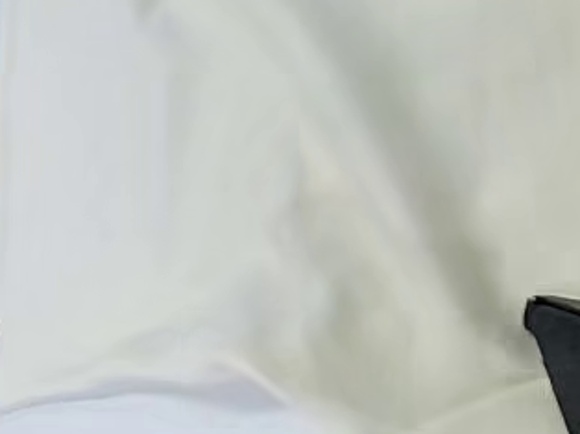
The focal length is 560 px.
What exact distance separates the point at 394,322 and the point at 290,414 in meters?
0.04

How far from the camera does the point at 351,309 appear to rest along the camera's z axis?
0.14 m

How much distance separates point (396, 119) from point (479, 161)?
2.7cm

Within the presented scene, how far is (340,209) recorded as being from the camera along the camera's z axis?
15.0 cm

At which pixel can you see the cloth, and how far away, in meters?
(449, 113), 0.132 meters

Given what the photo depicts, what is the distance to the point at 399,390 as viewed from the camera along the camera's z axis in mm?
126

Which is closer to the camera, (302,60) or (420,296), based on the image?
(420,296)

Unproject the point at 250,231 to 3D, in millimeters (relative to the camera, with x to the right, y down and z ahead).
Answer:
(-13, 5, 179)

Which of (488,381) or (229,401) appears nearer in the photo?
(488,381)

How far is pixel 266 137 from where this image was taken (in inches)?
7.17

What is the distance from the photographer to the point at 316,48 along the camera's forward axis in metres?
0.17

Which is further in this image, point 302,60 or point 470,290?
point 302,60

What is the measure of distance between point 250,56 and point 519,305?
0.13 m

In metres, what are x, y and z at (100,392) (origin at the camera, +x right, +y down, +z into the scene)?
(-0.083, 0.077, 0.238)

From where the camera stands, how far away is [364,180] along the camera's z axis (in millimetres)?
145

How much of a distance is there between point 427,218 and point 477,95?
29 millimetres

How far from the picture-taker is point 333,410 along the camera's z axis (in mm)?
138

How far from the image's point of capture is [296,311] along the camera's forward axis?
6.07 inches
